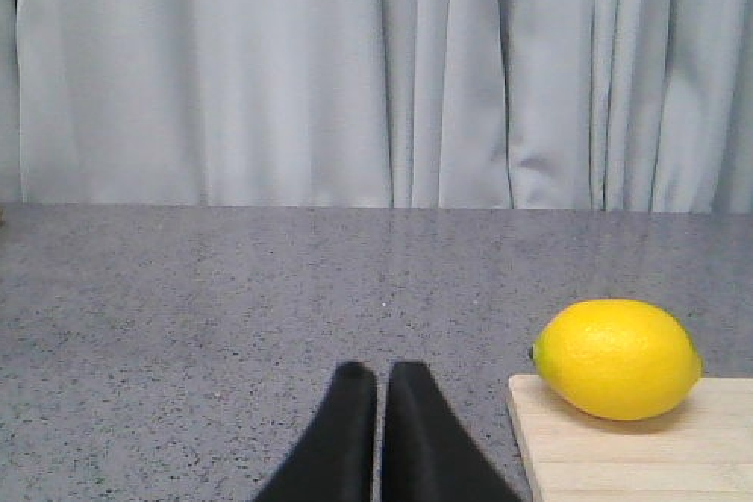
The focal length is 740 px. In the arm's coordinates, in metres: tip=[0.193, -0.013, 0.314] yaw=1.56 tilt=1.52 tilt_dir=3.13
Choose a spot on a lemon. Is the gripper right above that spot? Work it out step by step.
Lemon: pixel (618, 357)
Where the gripper would land: below the picture
Error right in the picture ≈ 0.136 m
Error up in the picture ≈ 0.238 m
Picture right, in the arm's axes = (cos(yaw), sin(yaw)) = (cos(1.56), sin(1.56)) = (0.011, 1.000)
Picture up, in the arm's axes = (-sin(yaw), cos(yaw)) = (-1.000, 0.011)
Move = error right × picture right + error up × picture up = 0.136 × (0.011, 1.000) + 0.238 × (-1.000, 0.011) = (-0.237, 0.139) m
Goal = tip + move = (0.193, -0.013) + (-0.237, 0.139) = (-0.044, 0.126) m
Length of the move = √((-0.237)² + 0.139²) = 0.275 m
Lined up (within 0.02 m)? 0.275 ≥ 0.02, so no
